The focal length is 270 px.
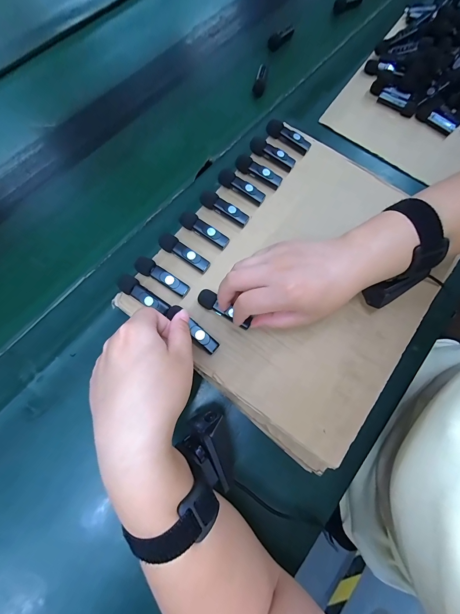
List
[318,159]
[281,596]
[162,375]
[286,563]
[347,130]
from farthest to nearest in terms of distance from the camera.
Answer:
1. [347,130]
2. [318,159]
3. [286,563]
4. [281,596]
5. [162,375]

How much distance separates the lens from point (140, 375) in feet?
0.603

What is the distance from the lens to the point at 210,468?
0.231 metres

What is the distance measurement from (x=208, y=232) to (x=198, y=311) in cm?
9.2

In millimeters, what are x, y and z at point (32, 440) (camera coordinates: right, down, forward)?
(-219, 147, 302)

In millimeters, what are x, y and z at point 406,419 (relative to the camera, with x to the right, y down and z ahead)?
(220, 140, 340)

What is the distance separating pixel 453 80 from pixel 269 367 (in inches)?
20.80

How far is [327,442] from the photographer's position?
27.9cm

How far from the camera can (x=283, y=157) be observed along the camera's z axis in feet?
1.168

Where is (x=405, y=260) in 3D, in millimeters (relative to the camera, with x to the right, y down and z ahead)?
(157, -41, 244)

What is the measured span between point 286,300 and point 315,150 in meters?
0.253

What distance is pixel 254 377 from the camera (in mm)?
294

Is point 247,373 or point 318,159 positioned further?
point 318,159

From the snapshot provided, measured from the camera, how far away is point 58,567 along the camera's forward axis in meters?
0.283

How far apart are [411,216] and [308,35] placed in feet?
2.694

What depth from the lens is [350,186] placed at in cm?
36.1

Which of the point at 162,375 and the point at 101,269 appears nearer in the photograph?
the point at 162,375

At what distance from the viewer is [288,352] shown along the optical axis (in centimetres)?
30.4

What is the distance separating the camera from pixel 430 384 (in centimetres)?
34.7

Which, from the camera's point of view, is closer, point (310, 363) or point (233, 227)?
point (310, 363)

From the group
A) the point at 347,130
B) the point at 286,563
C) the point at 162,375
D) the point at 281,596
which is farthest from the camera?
the point at 347,130

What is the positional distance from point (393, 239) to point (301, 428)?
0.203m

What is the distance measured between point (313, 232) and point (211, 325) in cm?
17.7
